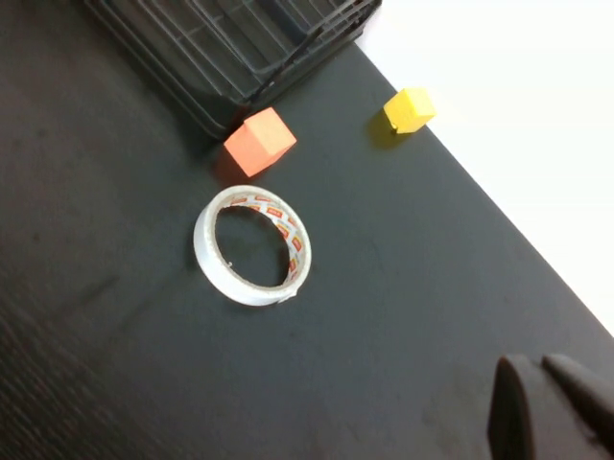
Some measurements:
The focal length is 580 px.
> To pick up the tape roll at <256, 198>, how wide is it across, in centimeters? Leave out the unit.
9.7
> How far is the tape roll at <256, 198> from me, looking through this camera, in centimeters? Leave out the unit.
48.4
